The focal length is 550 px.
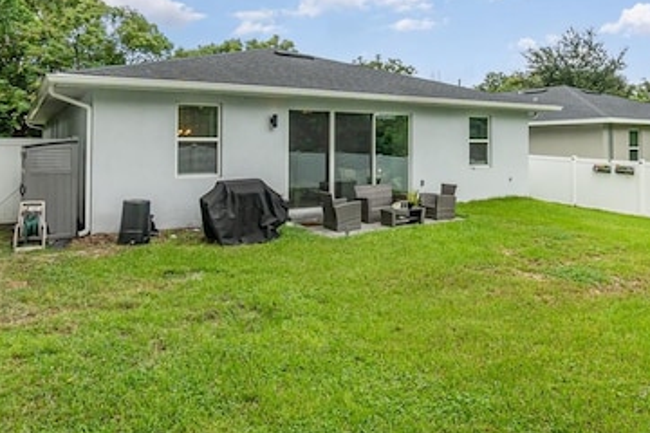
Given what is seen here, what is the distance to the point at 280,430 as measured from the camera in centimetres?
310

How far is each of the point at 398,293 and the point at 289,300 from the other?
1.15 m

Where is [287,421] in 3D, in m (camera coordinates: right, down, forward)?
(-0.19, 1.17, 3.20)

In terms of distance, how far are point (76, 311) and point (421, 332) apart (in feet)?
10.7

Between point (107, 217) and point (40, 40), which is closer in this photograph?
point (107, 217)

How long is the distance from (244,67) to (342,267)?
593 centimetres

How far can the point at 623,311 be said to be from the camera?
4.98 m

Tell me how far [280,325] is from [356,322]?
0.67 metres

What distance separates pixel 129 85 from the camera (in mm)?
8977

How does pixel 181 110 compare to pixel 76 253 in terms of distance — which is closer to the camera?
pixel 76 253

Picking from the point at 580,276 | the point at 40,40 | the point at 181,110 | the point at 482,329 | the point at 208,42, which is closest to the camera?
the point at 482,329

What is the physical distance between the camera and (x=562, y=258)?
7.33 meters

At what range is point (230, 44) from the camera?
30.1 meters

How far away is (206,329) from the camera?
484 centimetres

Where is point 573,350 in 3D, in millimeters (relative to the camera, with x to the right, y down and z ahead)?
(1948, 1050, 4083)

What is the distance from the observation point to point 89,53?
78.7 ft

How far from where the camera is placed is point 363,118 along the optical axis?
1116cm

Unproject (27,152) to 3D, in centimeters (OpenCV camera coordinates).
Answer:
(-442, -98, 882)

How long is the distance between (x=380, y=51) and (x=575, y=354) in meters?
33.3

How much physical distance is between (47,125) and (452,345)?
15.3 meters

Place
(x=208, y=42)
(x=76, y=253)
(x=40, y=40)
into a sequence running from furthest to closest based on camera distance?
(x=208, y=42)
(x=40, y=40)
(x=76, y=253)

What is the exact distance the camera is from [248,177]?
10180 mm

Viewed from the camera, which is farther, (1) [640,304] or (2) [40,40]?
(2) [40,40]
